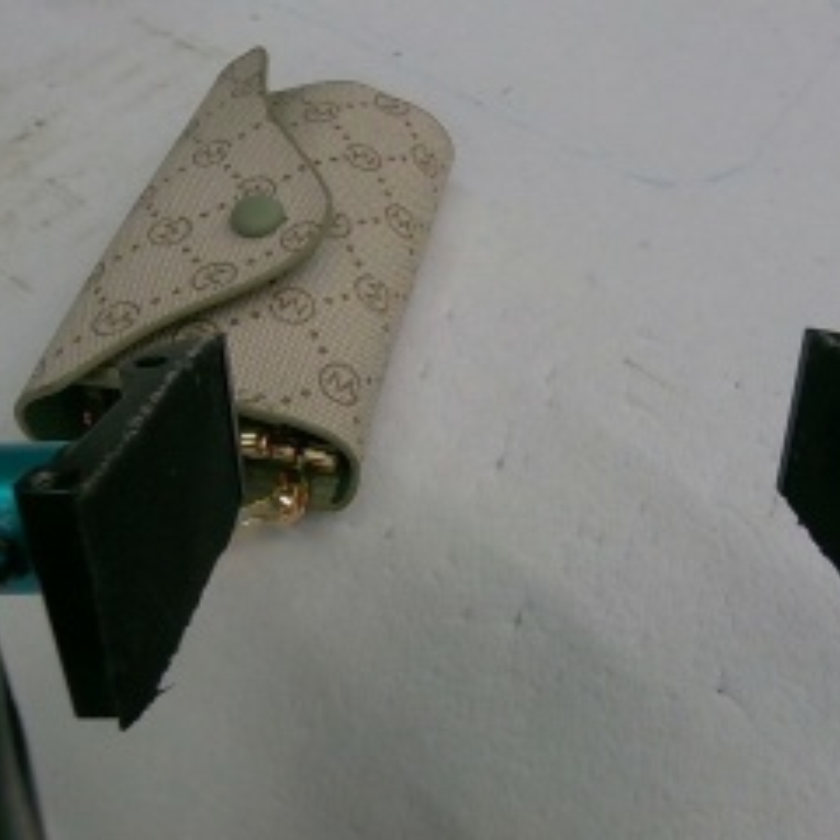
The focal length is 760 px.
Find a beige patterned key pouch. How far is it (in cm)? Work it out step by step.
Location: (267, 243)
Endpoints: (119, 232), (393, 329)
Size in pixels = √((393 − 119)² + (329 − 232)²) = 291 px
Actual size ≈ 5.7 cm
Distance from the camera = focal length × actual size ÷ size in pixels = 760 × 5.7 ÷ 291 = 14.9 cm
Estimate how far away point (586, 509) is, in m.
0.15
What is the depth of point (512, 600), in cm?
13.9
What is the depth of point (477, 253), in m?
0.19
